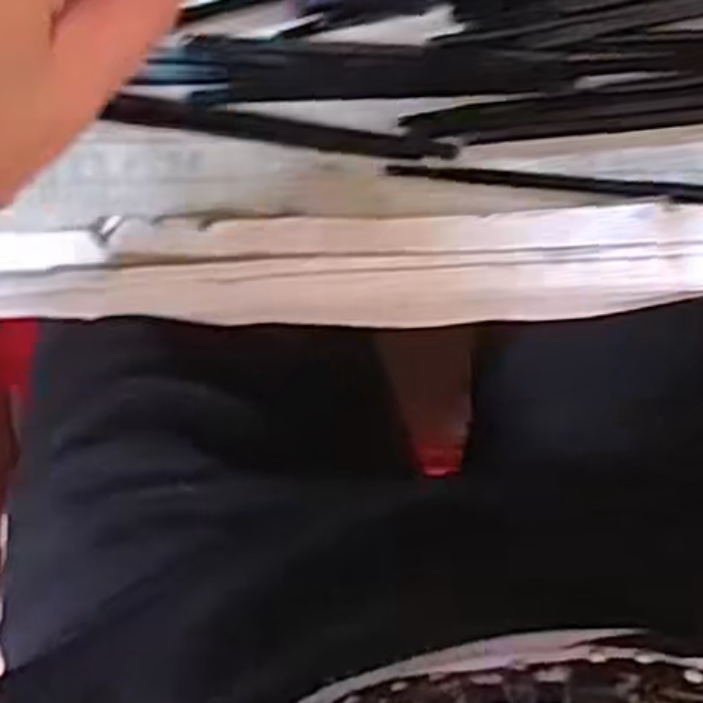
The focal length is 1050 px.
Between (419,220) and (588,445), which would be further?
(588,445)

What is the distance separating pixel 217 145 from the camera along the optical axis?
0.267 meters

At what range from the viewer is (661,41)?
0.267 meters

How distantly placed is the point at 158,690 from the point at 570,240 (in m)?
0.213

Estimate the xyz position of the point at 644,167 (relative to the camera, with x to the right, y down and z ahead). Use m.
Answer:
(0.075, -0.047, 0.267)

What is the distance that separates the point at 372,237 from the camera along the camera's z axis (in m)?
0.263

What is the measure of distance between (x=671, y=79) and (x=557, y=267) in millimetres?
58

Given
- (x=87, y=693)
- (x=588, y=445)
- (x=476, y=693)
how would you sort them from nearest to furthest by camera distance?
(x=476, y=693) < (x=87, y=693) < (x=588, y=445)

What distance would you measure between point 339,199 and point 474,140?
38mm

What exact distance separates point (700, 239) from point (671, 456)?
182 mm

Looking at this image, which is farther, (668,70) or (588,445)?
(588,445)

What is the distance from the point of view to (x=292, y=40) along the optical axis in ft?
0.877

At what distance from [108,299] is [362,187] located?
0.070 m

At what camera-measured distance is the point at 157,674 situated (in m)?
0.370

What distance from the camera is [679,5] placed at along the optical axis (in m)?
0.267

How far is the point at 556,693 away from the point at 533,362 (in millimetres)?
210

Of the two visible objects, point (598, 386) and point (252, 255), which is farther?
point (598, 386)

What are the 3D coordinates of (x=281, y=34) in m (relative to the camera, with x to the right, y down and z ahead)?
(-0.018, -0.082, 0.267)

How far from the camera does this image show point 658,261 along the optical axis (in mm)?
266

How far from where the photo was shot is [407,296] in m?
0.263

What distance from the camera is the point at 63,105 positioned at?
194 millimetres

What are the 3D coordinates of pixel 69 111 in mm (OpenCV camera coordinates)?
(-54, -46, 196)

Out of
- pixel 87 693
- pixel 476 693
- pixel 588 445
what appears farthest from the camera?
pixel 588 445
